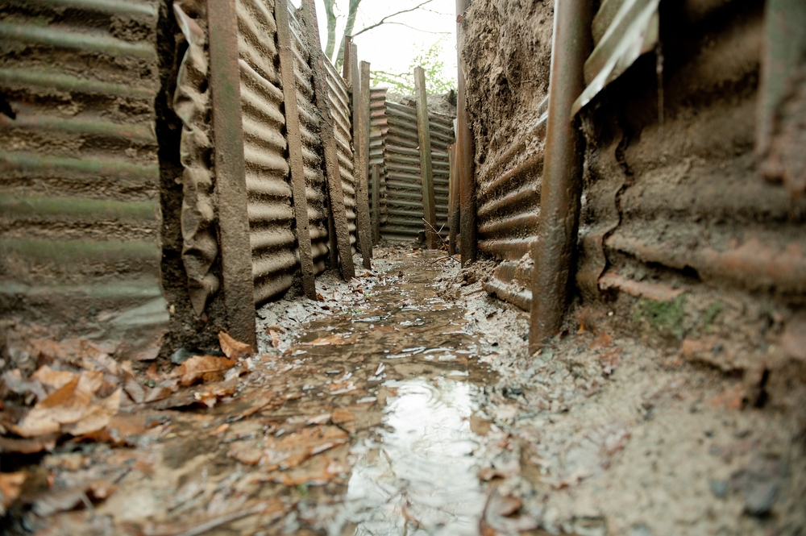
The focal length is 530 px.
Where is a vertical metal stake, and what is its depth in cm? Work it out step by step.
Pixel: (359, 160)
Edge pixels: (353, 44), (367, 268)
Span in pixels = √((367 − 353)² + (268 − 44)²) = 224 px
Actual span ≈ 180.0 cm
Depth = focal length × actual span ÷ span in pixels = 530 × 180.0 ÷ 224 = 425.9 cm
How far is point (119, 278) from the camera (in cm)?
181.8
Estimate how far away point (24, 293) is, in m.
1.71
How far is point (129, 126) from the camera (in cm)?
181.7
